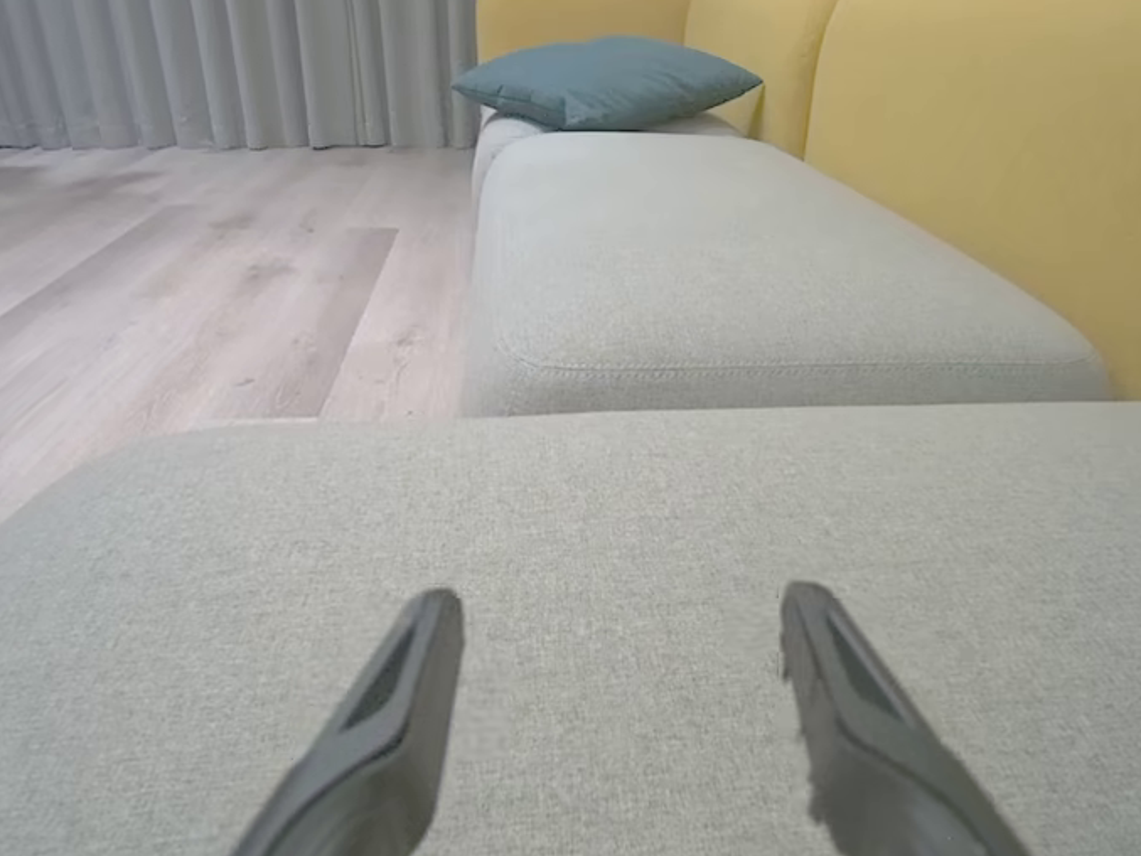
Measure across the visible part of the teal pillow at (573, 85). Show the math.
Actual span ≈ 60.5 cm
Edges: (464, 94), (750, 73)
Span in the image = √((750 − 464)² + (94 − 73)²) = 287 px
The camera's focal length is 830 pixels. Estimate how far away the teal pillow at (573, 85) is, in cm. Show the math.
Depth = focal length × actual span / span in the image = 830 × 60.5 / 287 = 175.0 cm
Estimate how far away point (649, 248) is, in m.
0.805
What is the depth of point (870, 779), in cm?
7.9
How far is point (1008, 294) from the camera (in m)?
0.780
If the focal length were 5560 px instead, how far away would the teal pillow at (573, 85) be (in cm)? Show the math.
Depth = focal length × actual span / span in the image = 5560 × 60.5 / 287 = 1172.1 cm
